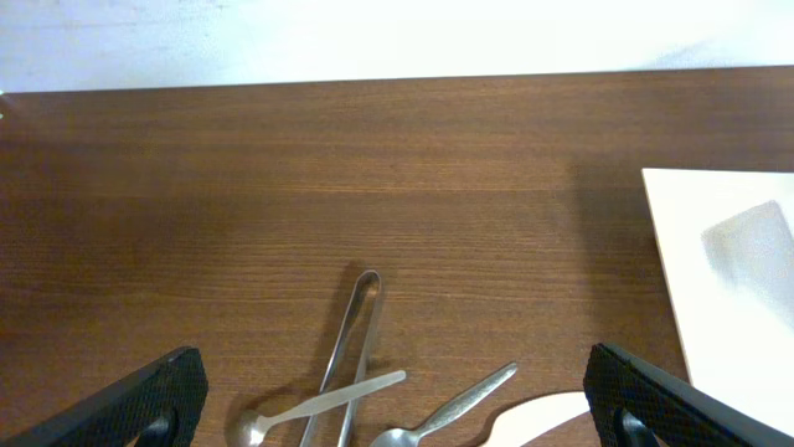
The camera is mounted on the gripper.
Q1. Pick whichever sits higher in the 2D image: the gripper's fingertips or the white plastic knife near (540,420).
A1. The gripper's fingertips.

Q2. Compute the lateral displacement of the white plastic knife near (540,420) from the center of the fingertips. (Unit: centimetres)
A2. Right: 10.0 centimetres.

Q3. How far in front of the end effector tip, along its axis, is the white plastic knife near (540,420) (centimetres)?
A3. 12.2 centimetres.

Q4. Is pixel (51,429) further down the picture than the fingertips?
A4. Yes.

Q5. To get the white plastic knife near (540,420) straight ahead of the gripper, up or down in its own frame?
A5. Down.

